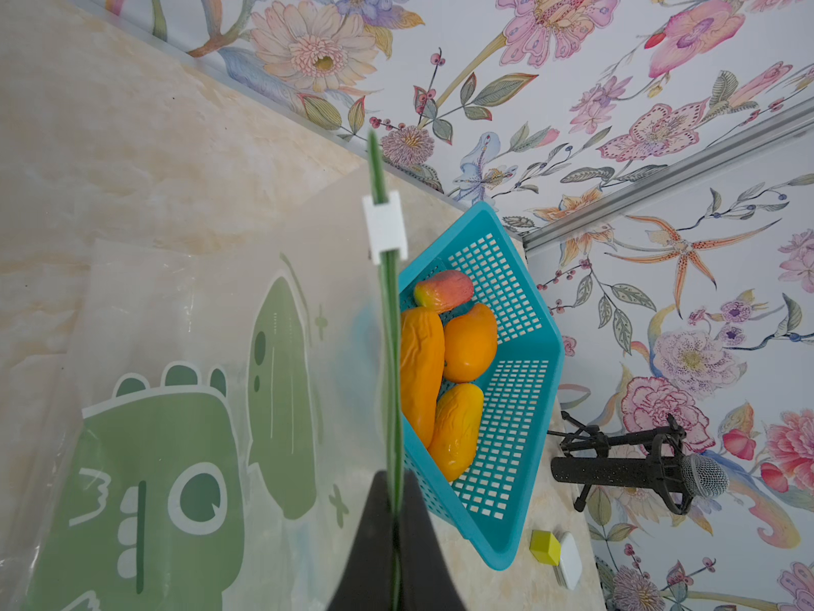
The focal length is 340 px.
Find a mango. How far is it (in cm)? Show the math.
Location: (446, 289)
Opposite edges: (435, 274), (452, 309)
Span in the image = √((452 - 435)² + (309 - 274)²) = 39 px
True span ≈ 5.0 cm
Distance = focal length · true span / span in the image = 340 · 5.0 / 39 = 43.6 cm
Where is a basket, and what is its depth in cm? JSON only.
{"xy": [483, 503], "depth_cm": 37.6}
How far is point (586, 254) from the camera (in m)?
0.794
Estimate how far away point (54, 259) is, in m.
0.241
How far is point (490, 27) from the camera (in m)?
0.392
